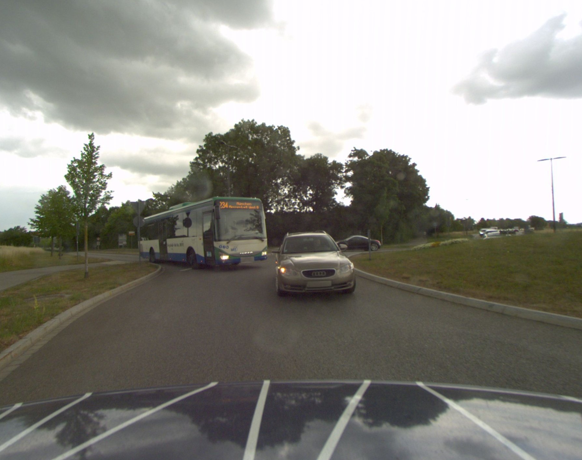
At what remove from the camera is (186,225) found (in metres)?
16.6

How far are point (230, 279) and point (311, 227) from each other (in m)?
27.5

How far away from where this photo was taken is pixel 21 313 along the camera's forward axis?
5980 millimetres

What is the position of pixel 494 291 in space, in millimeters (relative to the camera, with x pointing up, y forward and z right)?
(-1316, 6770, 4327)

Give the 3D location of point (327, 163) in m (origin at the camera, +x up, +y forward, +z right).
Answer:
(9.64, 43.90, 5.09)

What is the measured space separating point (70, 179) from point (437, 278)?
12.1 meters

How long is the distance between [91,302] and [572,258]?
12.3 m

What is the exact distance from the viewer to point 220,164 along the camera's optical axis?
4041 cm

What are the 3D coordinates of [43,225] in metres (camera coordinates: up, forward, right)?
(0.48, 26.57, -23.77)

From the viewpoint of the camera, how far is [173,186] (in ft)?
174

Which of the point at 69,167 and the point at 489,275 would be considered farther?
the point at 69,167

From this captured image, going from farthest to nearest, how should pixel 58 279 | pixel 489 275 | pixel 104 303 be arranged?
pixel 58 279
pixel 489 275
pixel 104 303

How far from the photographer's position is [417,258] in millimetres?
12362

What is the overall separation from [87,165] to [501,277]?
42.6ft

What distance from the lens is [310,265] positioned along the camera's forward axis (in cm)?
652

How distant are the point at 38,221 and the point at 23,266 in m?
7.11

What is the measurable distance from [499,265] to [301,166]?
32384mm

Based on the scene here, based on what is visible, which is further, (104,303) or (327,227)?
(327,227)

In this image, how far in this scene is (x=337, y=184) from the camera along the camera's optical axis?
45.8 m

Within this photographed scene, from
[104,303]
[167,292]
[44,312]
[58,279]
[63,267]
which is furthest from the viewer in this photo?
[63,267]

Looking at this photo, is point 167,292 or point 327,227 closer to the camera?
point 167,292

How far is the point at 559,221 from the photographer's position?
30.2 m

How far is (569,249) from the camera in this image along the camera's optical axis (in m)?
9.23
